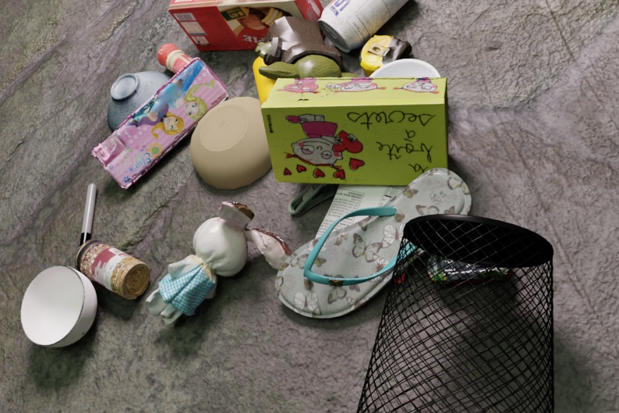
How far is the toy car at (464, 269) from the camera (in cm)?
80.8
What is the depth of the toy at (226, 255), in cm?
95.3
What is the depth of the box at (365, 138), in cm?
89.4
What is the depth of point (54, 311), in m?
0.991
